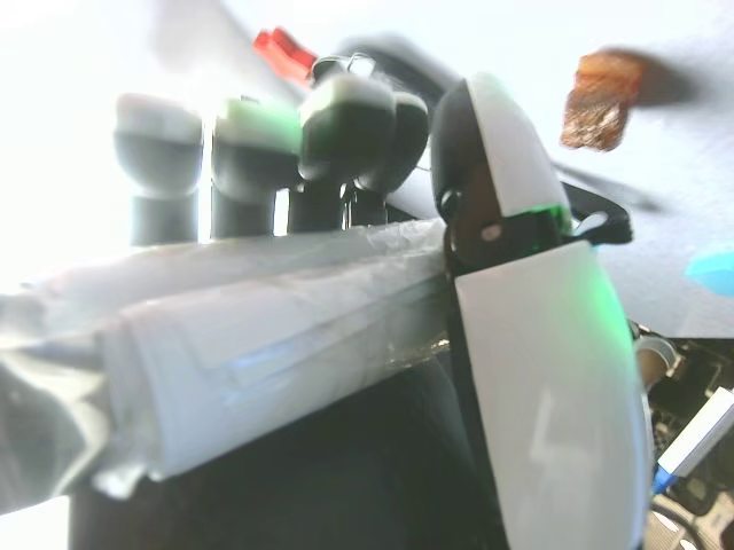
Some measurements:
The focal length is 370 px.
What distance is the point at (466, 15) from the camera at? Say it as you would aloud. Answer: eight inches
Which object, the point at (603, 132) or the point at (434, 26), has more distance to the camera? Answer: the point at (434, 26)
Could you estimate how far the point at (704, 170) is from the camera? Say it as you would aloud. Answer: eight inches
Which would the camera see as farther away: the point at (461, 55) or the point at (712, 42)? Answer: the point at (461, 55)
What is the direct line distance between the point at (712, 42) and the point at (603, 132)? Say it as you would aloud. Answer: two inches
